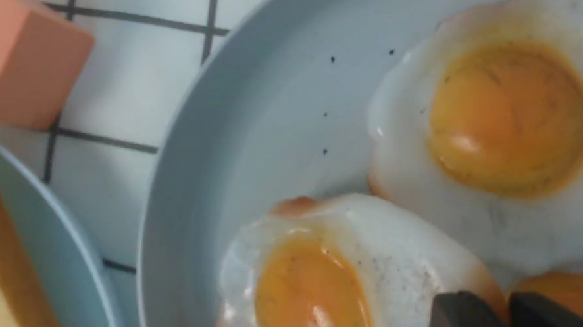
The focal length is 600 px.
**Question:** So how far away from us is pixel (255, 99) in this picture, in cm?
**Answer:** 17.2 centimetres

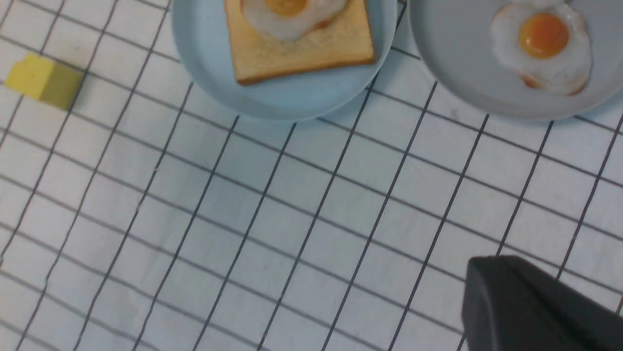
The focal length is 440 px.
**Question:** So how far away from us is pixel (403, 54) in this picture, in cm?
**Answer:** 37.1 centimetres

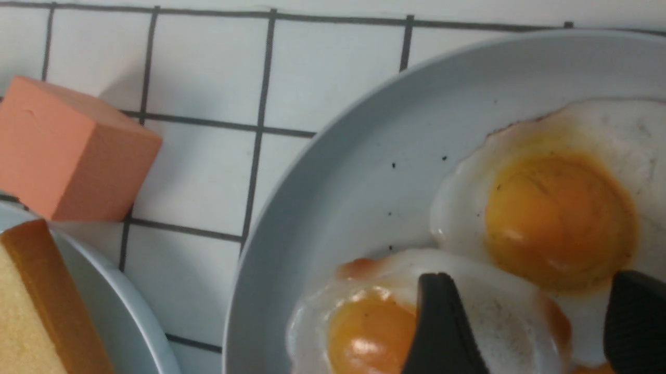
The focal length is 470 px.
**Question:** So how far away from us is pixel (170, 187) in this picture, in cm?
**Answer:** 17.6 centimetres

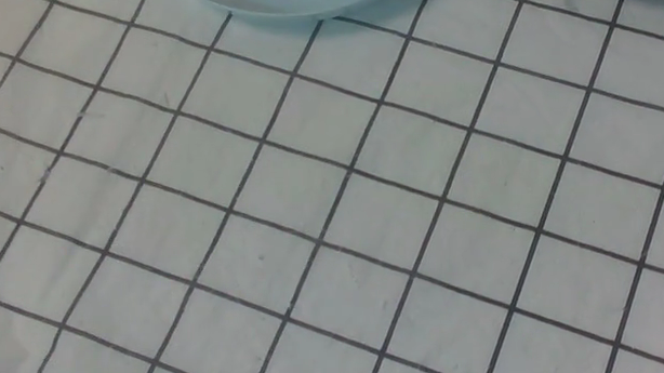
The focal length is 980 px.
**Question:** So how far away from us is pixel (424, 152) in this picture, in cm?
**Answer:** 47.8 centimetres

